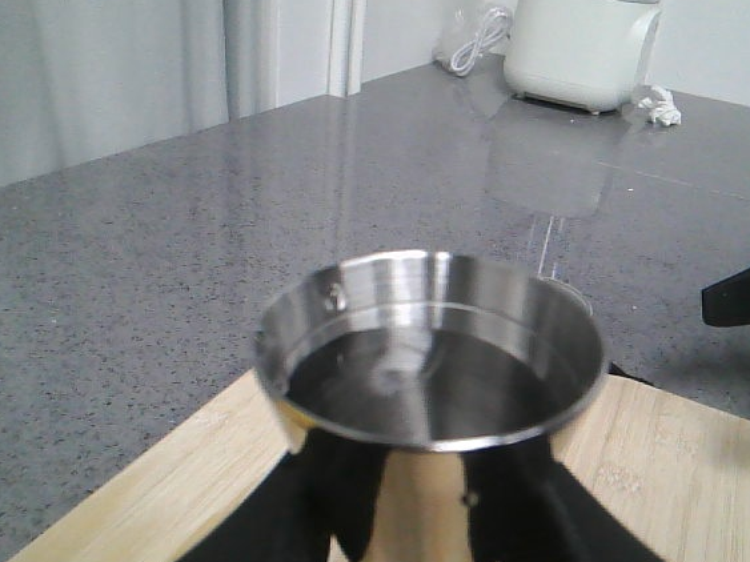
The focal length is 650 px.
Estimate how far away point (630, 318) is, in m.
0.48
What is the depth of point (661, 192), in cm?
73.2
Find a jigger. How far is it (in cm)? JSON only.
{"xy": [418, 369], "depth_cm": 11.0}
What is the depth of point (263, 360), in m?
0.09
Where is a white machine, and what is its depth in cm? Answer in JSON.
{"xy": [578, 49], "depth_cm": 97.3}
